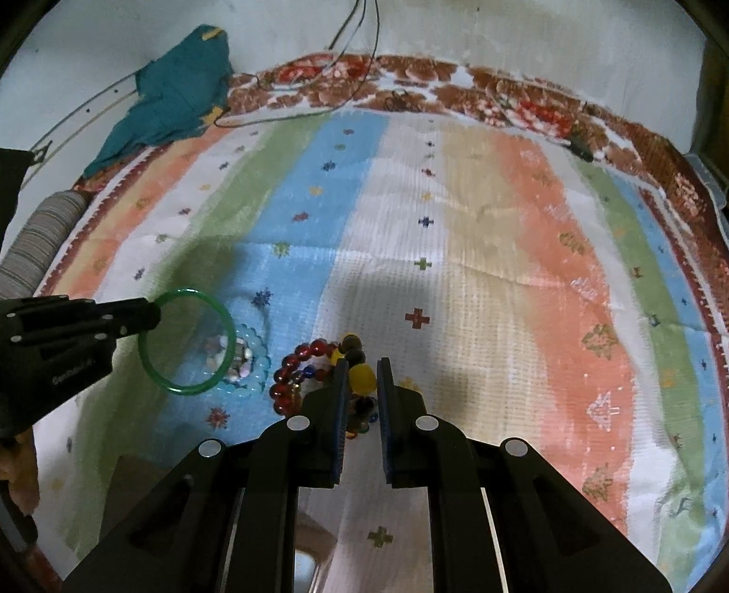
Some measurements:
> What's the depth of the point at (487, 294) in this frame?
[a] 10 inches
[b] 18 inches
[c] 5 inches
a
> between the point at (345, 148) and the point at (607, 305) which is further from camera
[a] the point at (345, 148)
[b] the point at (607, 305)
a
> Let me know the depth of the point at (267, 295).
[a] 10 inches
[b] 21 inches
a
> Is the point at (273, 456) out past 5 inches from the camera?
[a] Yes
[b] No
b
